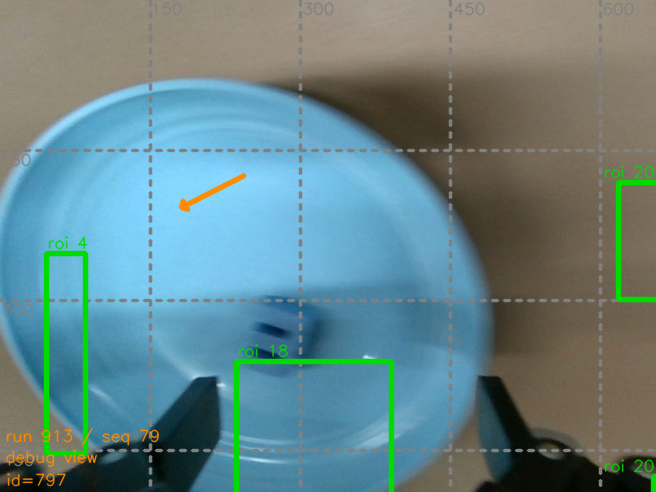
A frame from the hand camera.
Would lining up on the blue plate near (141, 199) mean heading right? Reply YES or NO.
NO

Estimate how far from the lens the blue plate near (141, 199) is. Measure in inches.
7.2

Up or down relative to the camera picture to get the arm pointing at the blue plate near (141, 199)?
up

